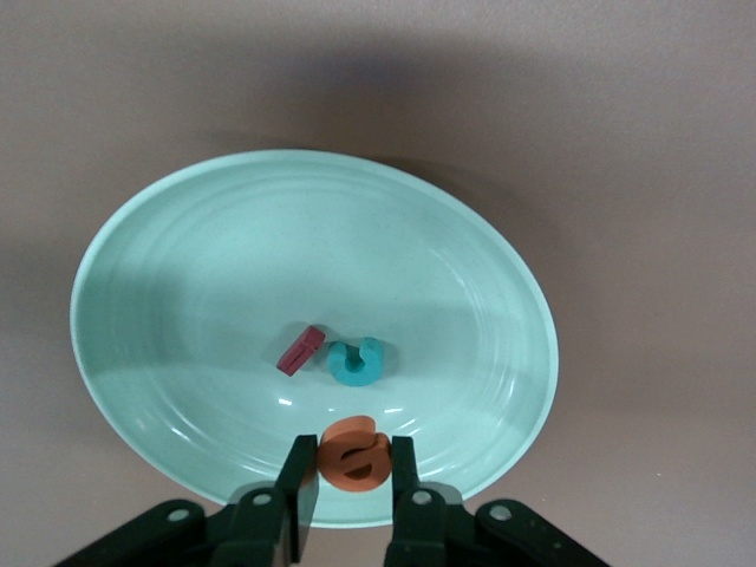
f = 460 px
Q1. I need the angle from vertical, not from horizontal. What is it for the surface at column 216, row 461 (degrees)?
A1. 50

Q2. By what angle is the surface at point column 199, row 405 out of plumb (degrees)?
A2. 73

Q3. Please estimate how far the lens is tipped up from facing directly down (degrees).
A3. 30

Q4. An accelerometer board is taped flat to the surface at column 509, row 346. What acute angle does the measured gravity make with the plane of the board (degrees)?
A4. 55

